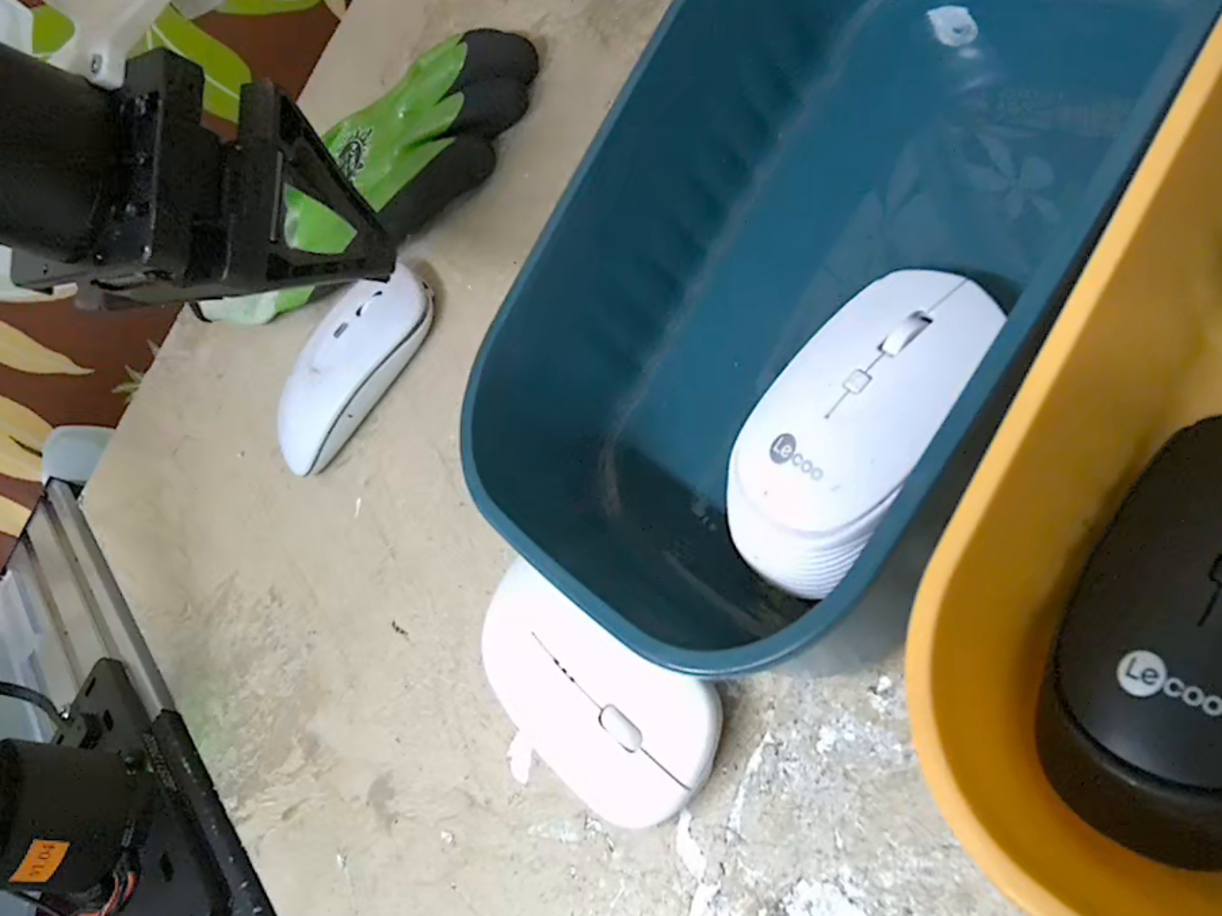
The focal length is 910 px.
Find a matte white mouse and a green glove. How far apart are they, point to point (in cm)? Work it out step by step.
Matte white mouse: pixel (854, 409), depth ~ 25.6 cm
Green glove: pixel (411, 151), depth ~ 45.9 cm
Gap across the image ~ 23.0 cm
Depth gap = 45.9 - 25.6 = 20.3 cm
Distance = sqrt(gap across the image**2 + depth gap**2) = sqrt(23.0**2 + 20.3**2) = 30.7 cm
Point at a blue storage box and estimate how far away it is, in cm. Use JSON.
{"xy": [916, 60], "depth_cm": 31.2}
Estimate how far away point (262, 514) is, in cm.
48.4
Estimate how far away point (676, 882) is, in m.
0.28
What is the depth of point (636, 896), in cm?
29.0
